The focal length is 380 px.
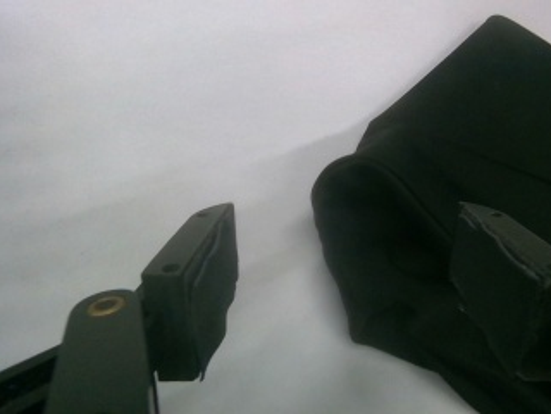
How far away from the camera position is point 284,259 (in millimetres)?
145

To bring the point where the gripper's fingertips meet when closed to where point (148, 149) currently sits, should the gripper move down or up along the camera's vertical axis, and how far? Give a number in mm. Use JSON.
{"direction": "up", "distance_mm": 30}

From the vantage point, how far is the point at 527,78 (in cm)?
20.0

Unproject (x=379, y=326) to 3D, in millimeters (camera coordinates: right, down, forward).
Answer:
(35, 40, 123)

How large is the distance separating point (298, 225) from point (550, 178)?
0.449 feet

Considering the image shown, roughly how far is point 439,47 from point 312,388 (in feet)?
0.639

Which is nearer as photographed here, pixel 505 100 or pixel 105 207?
pixel 105 207

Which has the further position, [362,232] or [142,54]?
[142,54]

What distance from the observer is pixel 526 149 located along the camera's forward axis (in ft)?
0.603

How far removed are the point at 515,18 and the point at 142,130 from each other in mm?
251

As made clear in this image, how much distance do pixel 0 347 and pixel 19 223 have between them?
0.039m

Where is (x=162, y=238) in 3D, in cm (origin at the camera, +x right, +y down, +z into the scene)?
(-4.0, 1.2, 14.0)

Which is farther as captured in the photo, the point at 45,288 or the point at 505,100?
the point at 505,100

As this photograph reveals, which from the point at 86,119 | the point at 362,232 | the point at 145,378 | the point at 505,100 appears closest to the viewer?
the point at 145,378

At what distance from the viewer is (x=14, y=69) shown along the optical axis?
15.5cm

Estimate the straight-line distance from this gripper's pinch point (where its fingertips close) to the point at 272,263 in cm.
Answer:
4.0

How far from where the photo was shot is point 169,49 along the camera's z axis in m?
0.173

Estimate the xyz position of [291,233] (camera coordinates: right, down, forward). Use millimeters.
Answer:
(7, 11, 149)

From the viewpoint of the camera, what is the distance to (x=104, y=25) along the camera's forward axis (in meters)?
0.172

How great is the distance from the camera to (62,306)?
125 mm

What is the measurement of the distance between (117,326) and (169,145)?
0.103 m

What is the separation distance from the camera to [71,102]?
15.4cm

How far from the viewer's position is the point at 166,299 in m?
0.069

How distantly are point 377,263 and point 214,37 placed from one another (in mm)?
131

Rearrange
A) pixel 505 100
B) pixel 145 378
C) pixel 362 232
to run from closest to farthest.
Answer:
pixel 145 378
pixel 362 232
pixel 505 100

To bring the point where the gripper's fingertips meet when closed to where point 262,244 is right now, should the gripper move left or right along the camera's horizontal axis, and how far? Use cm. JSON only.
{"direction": "left", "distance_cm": 2.4}

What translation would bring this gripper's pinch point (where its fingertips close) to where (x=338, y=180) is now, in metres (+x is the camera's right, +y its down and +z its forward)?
(0.002, -0.017, 0.015)
